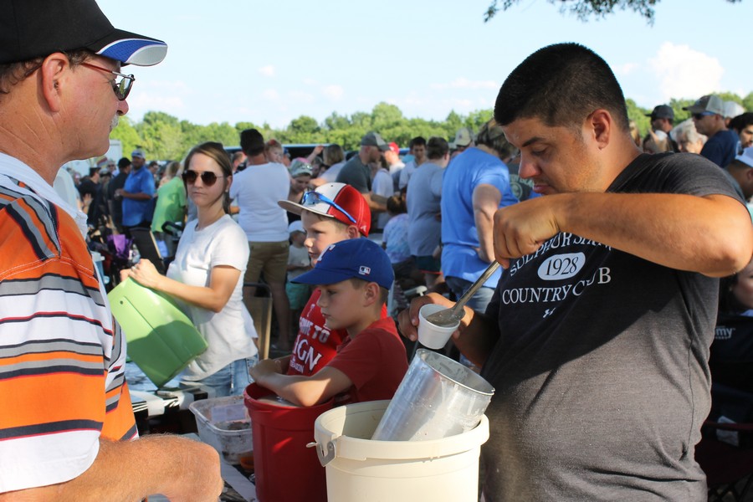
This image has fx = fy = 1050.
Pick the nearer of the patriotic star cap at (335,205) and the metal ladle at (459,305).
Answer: metal ladle
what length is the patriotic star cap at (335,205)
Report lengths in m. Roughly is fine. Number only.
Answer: 0.3
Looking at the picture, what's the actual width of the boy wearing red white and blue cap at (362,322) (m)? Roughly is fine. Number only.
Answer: 0.3
